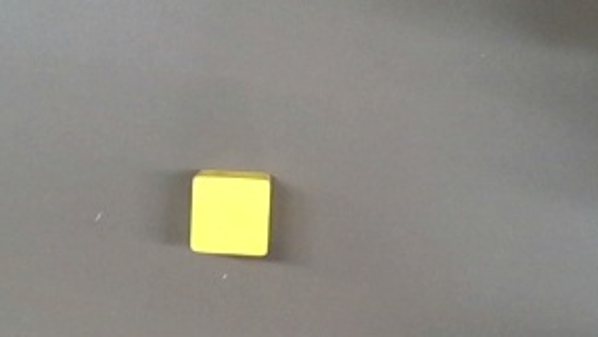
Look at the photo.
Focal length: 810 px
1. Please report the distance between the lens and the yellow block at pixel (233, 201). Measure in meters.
Estimated at 0.522 m.
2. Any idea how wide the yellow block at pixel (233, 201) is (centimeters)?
That'd be about 4.8 cm.
